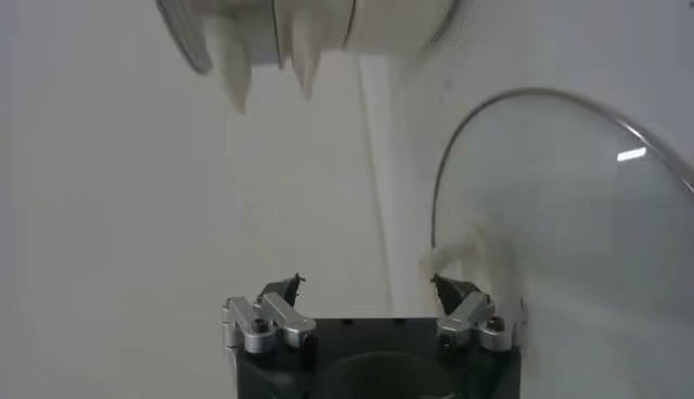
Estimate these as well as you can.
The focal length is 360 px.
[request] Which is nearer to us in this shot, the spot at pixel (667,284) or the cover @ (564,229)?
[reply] The spot at pixel (667,284)
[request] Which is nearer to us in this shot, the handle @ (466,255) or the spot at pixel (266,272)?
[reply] The handle @ (466,255)
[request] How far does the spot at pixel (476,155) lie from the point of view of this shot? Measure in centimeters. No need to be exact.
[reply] 29 cm
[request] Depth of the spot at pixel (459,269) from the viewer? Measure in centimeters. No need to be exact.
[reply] 34 cm
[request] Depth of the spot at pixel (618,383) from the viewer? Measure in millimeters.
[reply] 185 mm
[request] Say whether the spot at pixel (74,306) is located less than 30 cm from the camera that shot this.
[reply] No
